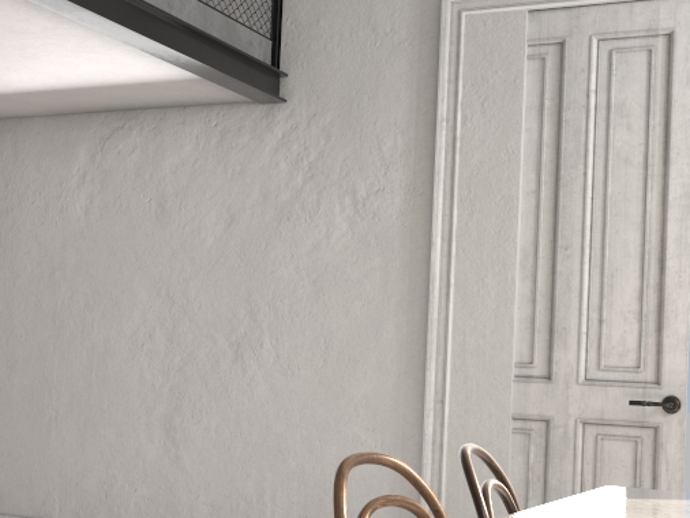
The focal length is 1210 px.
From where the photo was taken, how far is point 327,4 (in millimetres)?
6303

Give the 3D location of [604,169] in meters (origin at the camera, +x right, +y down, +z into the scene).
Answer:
(1.19, -0.41, 5.66)

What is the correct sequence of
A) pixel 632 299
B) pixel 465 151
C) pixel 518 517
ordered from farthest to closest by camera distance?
1. pixel 465 151
2. pixel 632 299
3. pixel 518 517

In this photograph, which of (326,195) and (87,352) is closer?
(326,195)

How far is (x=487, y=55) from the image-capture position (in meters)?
5.91

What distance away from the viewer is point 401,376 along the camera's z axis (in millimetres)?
5926

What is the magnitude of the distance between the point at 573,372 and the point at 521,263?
57 centimetres

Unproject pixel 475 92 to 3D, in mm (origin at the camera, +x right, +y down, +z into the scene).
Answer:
(626, -803, 5921)

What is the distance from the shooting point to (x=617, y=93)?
5.67m

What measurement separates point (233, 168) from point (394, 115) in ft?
3.08

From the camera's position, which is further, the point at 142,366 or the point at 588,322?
the point at 142,366

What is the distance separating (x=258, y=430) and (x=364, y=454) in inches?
155

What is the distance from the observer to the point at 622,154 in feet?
18.5

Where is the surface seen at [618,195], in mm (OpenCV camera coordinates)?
(1249, -287, 5622)

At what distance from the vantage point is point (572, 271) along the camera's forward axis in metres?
5.65

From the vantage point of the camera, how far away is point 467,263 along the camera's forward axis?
5.85 metres

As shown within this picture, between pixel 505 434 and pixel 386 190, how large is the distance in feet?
4.40

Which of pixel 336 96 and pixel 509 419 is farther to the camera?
pixel 336 96

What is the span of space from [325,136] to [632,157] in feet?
5.08

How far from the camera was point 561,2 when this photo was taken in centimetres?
577

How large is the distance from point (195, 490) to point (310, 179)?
1751 millimetres

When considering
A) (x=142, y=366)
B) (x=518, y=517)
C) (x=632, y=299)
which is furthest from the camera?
(x=142, y=366)

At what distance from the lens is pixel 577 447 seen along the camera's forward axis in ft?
18.2
